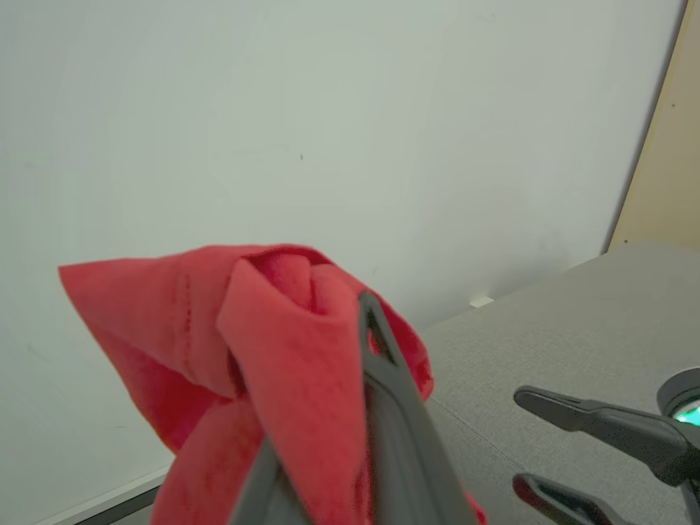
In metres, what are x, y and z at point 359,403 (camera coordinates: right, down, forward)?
(0.002, 0.026, 0.071)

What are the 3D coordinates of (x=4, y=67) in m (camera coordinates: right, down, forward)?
(-0.370, -0.210, 0.406)

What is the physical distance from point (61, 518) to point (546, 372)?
791 millimetres

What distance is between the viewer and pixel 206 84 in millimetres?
540

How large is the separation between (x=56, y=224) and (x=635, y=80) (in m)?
1.674

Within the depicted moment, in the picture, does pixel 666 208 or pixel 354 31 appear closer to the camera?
pixel 354 31

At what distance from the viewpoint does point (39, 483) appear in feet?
1.857

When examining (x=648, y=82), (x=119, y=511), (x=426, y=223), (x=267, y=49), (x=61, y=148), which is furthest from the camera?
(x=648, y=82)

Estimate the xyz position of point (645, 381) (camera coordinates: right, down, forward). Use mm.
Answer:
(409, 164, 545)

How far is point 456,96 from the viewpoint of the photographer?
842 mm

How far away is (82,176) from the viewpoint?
0.483 metres

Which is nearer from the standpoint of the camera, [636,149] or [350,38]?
[350,38]

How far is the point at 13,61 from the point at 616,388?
0.830 meters

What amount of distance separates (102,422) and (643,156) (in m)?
1.851

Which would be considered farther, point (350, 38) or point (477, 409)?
point (350, 38)

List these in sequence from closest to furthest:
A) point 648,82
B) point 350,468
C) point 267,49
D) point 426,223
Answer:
1. point 350,468
2. point 267,49
3. point 426,223
4. point 648,82

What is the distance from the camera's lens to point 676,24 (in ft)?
4.602

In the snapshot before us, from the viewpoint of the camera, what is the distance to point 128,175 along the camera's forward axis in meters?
0.517

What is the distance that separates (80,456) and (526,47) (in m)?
1.197

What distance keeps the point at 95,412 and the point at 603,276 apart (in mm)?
985

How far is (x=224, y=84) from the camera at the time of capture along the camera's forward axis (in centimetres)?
55.6

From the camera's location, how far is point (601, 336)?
2.110 feet

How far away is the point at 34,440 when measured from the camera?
54.3 centimetres
